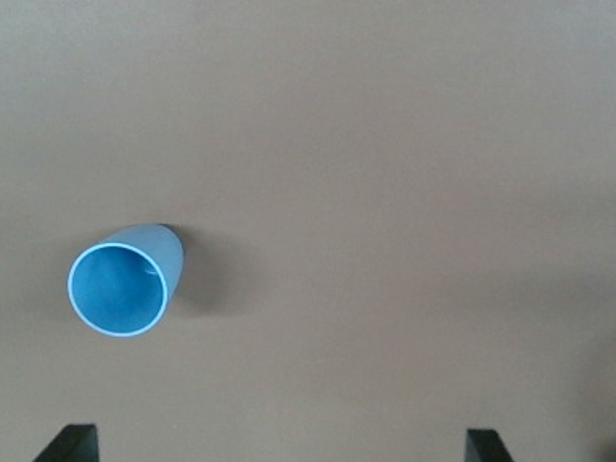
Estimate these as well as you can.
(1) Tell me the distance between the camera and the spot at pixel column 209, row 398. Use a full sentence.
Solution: The range from the camera to the spot at pixel column 209, row 398 is 25 inches.
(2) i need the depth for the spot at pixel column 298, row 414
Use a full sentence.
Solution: The distance from the camera to the spot at pixel column 298, row 414 is 25 inches.
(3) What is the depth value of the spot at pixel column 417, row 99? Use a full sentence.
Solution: The depth of the spot at pixel column 417, row 99 is 21 inches.
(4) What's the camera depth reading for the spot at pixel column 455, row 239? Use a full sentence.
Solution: The spot at pixel column 455, row 239 appears at a camera distance of 23 inches.
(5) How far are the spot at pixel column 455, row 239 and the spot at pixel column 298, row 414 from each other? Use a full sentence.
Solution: The estimated distance from the spot at pixel column 298, row 414 to the spot at pixel column 455, row 239 is 9 inches.
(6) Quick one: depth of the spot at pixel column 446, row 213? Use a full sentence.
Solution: The distance from the camera to the spot at pixel column 446, row 213 is 22 inches.
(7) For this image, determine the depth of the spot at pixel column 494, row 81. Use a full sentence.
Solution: The image puts the spot at pixel column 494, row 81 at a depth of 21 inches.
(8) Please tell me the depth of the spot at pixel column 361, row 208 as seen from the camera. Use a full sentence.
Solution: As far as I can tell, the spot at pixel column 361, row 208 is 23 inches from the camera.
